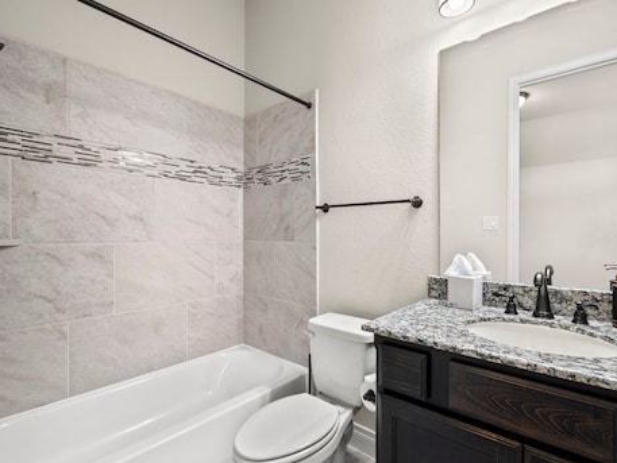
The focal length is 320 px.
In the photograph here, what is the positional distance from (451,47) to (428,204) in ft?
2.30

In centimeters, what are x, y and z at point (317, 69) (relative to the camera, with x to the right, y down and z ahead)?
(8, -99, 204)

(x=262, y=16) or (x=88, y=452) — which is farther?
(x=262, y=16)

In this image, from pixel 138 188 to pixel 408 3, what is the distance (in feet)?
5.77

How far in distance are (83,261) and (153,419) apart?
3.17ft

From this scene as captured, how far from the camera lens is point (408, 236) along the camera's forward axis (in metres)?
1.57

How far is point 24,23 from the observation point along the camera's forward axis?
171 centimetres

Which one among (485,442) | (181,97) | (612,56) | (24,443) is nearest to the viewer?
(485,442)

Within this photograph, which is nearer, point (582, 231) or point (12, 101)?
point (582, 231)

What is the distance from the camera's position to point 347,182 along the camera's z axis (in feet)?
6.06

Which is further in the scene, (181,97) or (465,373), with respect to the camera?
(181,97)

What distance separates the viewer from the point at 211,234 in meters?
2.33

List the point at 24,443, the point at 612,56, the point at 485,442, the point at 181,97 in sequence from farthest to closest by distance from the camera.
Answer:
the point at 181,97 > the point at 24,443 > the point at 612,56 > the point at 485,442

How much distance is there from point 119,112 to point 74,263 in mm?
856

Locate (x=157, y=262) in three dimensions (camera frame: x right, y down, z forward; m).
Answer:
(-0.89, 0.20, 2.07)

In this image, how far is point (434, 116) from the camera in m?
1.47

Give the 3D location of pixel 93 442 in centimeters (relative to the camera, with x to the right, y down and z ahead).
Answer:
(-106, 107, 172)

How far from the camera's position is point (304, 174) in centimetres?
207

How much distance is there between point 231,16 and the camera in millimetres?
2509

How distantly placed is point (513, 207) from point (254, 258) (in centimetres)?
172

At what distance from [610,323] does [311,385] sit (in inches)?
60.6

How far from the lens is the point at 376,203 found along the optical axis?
5.49 feet

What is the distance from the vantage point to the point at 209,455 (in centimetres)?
146
